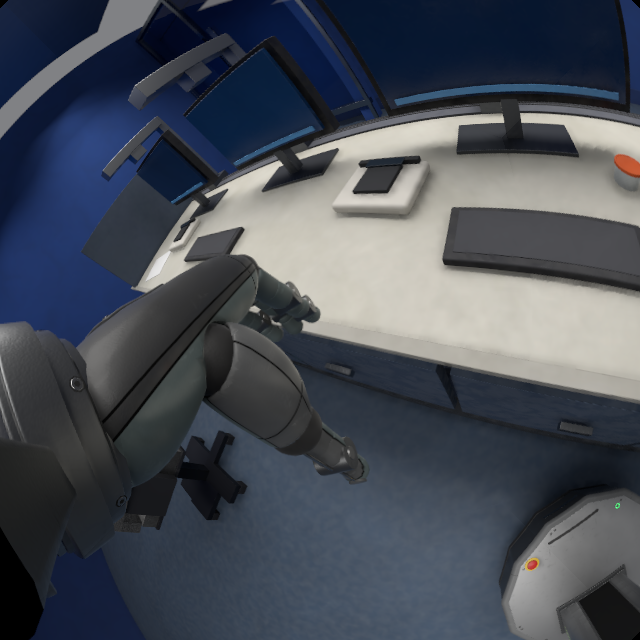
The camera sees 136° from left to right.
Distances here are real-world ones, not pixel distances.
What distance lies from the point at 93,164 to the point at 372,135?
354.4 centimetres

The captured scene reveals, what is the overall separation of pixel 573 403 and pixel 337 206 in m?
0.735

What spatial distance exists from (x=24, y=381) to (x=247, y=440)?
5.441 ft

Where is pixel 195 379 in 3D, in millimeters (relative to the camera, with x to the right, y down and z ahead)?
(-36, 17, 71)

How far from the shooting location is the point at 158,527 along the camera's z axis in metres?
0.901

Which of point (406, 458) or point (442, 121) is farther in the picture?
point (406, 458)

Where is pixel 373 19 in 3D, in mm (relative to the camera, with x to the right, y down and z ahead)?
(125, -704, 335)

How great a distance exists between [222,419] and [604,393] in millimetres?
1887

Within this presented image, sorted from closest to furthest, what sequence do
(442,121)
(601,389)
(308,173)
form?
(601,389) < (442,121) < (308,173)

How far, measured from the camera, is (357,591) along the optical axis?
0.753 meters

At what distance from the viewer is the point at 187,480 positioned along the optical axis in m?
1.460

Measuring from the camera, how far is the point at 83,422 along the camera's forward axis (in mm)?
38

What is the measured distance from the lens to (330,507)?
1.042 meters

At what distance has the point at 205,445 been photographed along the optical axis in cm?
164.2

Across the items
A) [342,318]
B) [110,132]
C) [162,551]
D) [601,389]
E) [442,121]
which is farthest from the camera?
[110,132]

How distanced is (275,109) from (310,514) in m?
1.693

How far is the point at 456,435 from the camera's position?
92.7cm

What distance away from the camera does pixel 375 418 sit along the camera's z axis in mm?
1153

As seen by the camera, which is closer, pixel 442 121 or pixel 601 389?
pixel 601 389

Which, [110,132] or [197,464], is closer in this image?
[197,464]

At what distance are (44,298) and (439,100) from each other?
392.7 cm

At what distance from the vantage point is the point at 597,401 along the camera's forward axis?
0.283 m

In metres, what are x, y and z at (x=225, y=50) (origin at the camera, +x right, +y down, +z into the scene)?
(-0.407, -1.161, 0.690)
